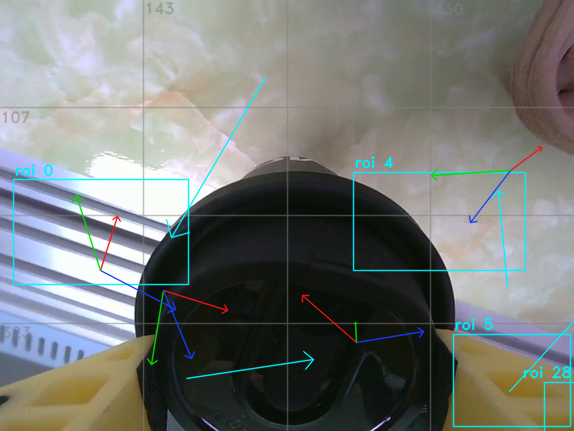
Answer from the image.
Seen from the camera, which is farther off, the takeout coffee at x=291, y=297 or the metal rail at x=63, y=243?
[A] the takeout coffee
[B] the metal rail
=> B
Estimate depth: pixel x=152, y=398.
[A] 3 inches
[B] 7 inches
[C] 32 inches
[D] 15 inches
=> A
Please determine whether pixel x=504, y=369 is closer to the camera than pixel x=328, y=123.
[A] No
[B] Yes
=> B
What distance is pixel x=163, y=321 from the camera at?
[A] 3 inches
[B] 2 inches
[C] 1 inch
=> A
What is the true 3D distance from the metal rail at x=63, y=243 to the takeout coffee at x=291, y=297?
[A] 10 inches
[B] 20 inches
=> A
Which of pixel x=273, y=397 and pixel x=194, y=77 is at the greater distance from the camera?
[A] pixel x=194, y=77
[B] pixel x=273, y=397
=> A
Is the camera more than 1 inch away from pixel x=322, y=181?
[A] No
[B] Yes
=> B
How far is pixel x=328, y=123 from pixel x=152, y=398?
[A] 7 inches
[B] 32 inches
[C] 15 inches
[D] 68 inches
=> A
